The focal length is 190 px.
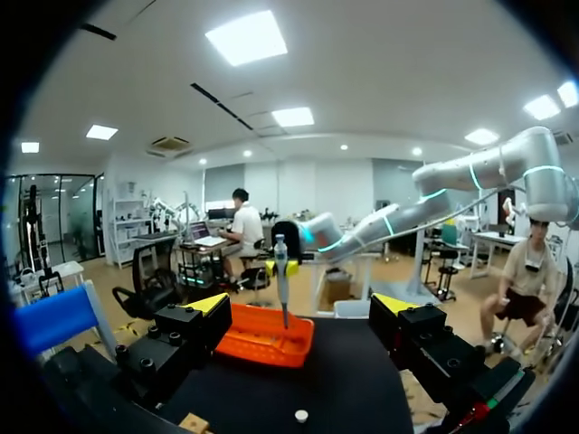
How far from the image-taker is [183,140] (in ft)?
10.402

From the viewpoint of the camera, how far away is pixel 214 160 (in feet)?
15.858

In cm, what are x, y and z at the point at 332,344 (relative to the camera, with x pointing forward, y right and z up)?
(46.3, 9.5, -33.7)

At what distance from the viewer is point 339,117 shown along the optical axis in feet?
9.221

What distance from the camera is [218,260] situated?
2.554 m

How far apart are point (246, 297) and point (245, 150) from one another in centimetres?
336.2

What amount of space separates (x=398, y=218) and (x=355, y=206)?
185.24 inches

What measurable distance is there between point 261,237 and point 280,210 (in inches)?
112.00

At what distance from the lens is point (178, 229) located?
2.412 meters

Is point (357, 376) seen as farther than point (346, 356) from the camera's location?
No

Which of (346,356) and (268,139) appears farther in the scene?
(268,139)

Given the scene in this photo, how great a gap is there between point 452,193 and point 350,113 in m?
4.351

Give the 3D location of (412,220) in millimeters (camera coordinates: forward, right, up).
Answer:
(523, 355, 18)

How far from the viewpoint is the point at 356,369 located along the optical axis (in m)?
0.354

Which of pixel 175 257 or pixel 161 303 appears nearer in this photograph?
pixel 161 303

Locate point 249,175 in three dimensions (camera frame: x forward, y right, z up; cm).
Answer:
(551.9, -148.8, 150.7)

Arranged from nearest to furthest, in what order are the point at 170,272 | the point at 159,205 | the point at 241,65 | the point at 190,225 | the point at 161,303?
the point at 161,303
the point at 170,272
the point at 241,65
the point at 190,225
the point at 159,205

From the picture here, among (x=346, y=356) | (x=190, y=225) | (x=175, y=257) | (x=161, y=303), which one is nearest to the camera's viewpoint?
(x=346, y=356)

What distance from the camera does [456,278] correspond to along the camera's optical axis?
2.452 meters

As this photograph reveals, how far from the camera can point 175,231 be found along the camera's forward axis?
299.0cm

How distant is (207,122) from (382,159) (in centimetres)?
448.3

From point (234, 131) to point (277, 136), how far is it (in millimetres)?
880

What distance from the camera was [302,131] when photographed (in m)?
3.503
